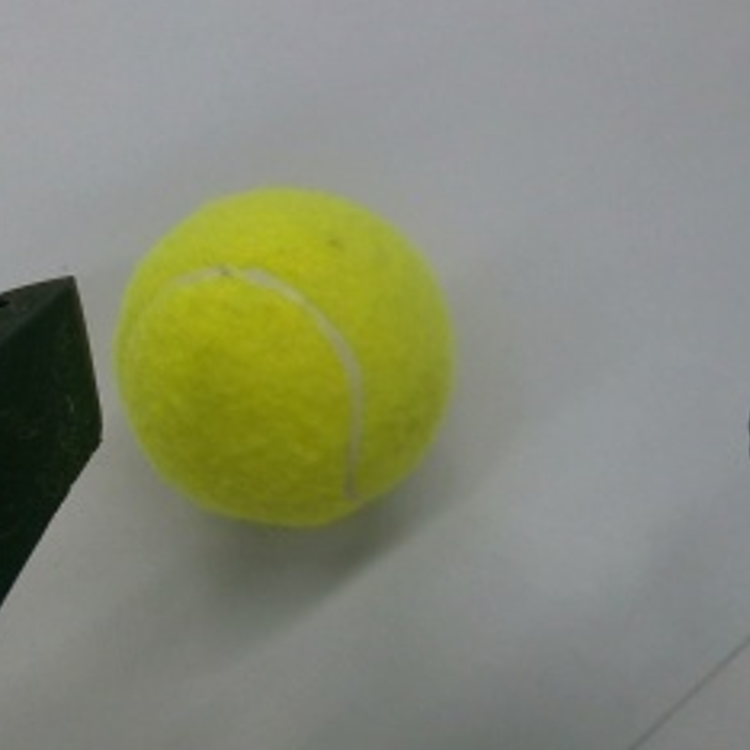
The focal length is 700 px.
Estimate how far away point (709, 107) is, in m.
0.222
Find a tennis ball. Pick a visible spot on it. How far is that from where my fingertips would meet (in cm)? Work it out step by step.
Where the fingertips would meet: pixel (411, 335), depth ~ 10.8 cm
Tennis ball: pixel (283, 331), depth ~ 10.9 cm
Forward = object depth - fingertip depth = 10.9 - 10.8 = 0.1 cm
Right of the fingertips ~ -2.0 cm
Down from the fingertips ~ -0.1 cm
Total distance = sqrt(forward**2 + right**2 + down**2) = sqrt(0.1**2 + (-2.0)**2 + (-0.1)**2) = 2.0 cm
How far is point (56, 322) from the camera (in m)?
0.083
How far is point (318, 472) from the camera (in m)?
0.116
